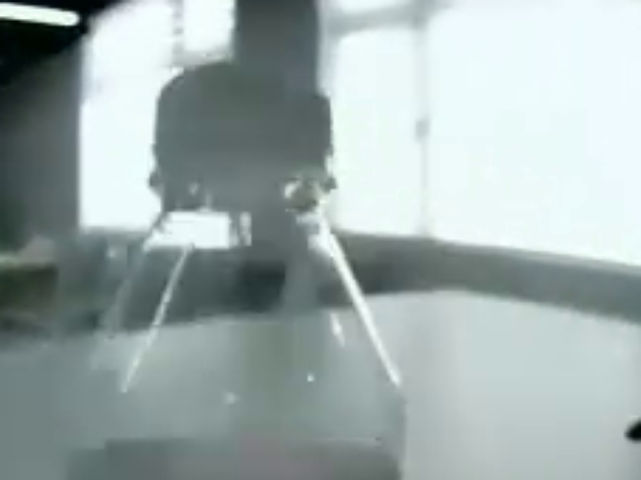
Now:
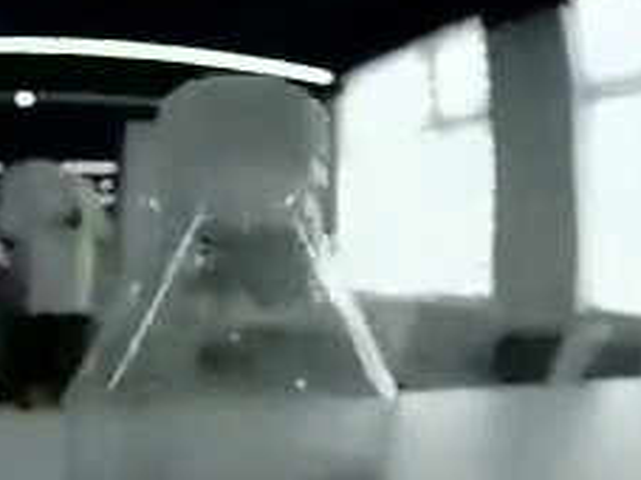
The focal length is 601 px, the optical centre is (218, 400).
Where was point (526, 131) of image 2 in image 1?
[271, 66]
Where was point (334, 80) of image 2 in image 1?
[80, 22]
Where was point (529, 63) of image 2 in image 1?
[278, 0]
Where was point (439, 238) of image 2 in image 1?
hidden
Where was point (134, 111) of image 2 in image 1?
out of view
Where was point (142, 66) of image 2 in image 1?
out of view
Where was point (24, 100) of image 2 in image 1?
out of view
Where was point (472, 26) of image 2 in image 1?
out of view
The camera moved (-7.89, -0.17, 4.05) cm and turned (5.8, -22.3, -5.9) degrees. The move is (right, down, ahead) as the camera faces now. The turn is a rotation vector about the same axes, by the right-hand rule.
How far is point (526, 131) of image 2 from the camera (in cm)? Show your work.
Match in image 1: (271, 66)
Lens distortion: too large to triangulate
Depth by eye ≈ 265.6 cm
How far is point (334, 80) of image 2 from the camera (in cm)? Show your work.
Match in image 1: (80, 22)
Lens distortion: too large to triangulate
Depth by eye ≈ 426.2 cm
